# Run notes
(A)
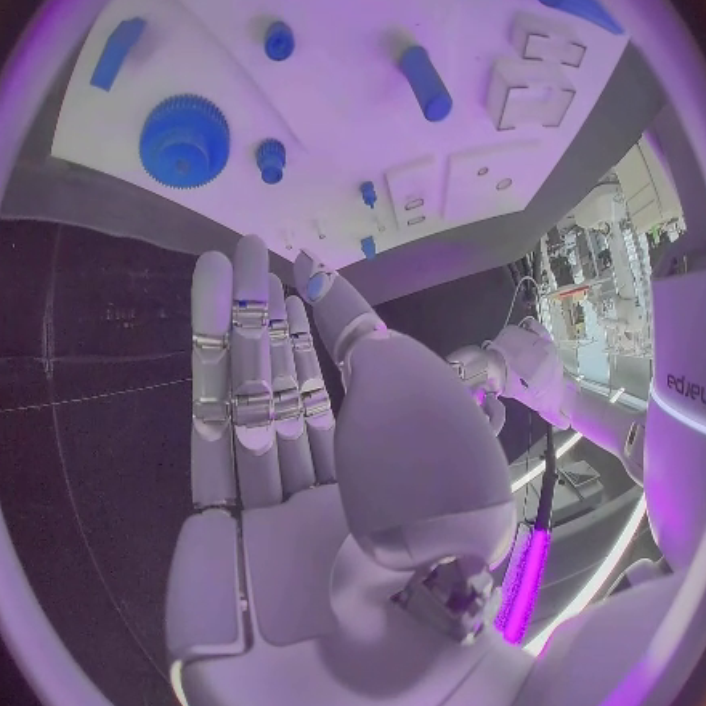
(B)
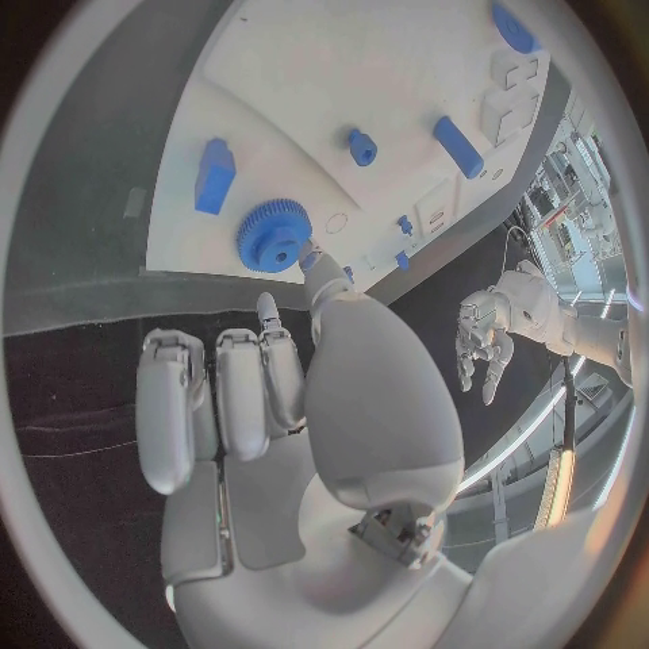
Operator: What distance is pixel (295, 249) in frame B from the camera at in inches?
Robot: around 5.5 inches
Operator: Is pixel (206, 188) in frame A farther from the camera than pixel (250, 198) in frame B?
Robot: yep
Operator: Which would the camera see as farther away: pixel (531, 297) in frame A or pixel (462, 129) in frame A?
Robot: pixel (531, 297) in frame A
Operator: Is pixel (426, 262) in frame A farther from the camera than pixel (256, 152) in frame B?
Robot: yep
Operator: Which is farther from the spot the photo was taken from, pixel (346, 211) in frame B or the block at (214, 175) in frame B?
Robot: pixel (346, 211) in frame B
